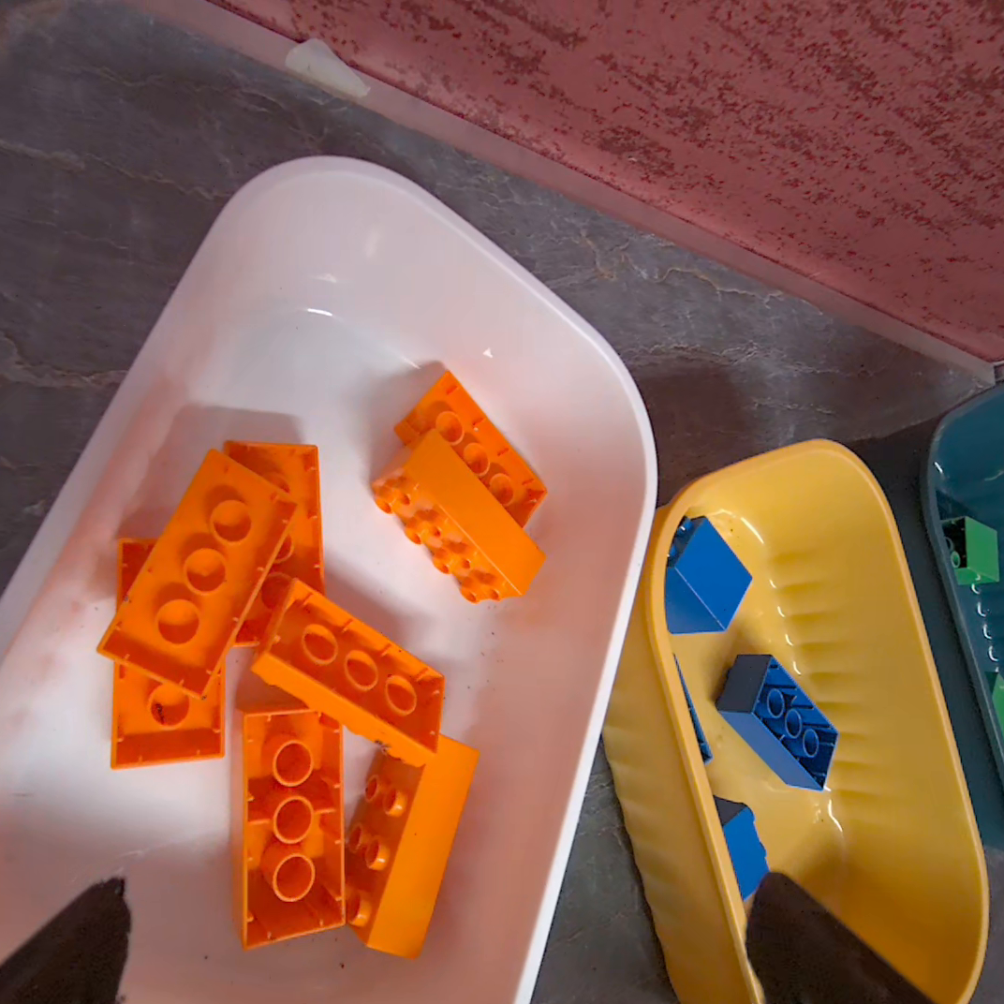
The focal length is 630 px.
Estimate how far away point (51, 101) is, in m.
0.214
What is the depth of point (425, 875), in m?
0.207
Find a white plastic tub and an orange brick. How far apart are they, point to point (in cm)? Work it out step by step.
White plastic tub: at (342, 286), depth ≈ 22.8 cm
Orange brick: at (198, 583), depth ≈ 19.1 cm
Offset across the image ≈ 10.5 cm
Depth offset = 22.8 - 19.1 = 3.7 cm
Total distance = sqrt(offset across the image^2 + depth offset^2) = sqrt(10.5^2 + 3.7^2) = 11.1 cm
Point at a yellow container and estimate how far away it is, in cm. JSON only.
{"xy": [878, 844], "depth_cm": 33.1}
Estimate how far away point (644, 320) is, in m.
0.331
